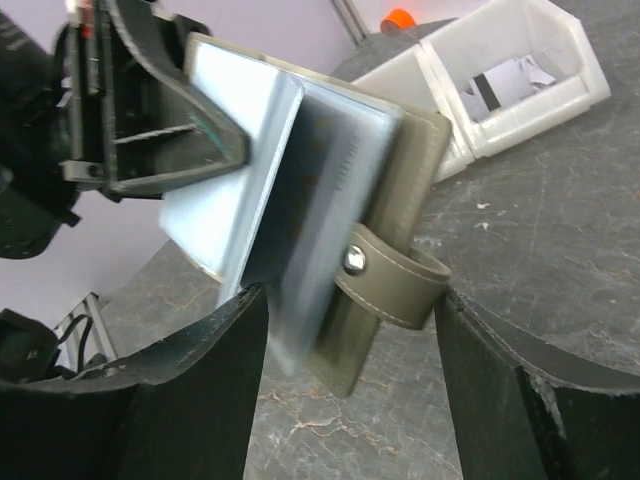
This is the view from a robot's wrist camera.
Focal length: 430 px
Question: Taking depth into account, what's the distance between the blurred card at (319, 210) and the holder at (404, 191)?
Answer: 31 millimeters

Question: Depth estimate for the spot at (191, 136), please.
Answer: 205 millimeters

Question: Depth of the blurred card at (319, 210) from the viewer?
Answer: 143 millimeters

